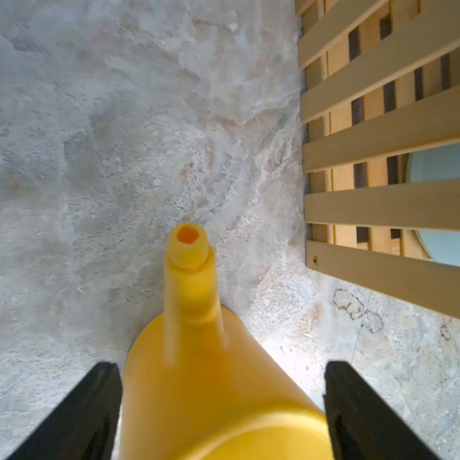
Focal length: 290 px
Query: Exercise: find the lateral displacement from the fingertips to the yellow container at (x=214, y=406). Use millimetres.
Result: Left 3mm
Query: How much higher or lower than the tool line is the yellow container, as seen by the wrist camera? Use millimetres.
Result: Down 17mm
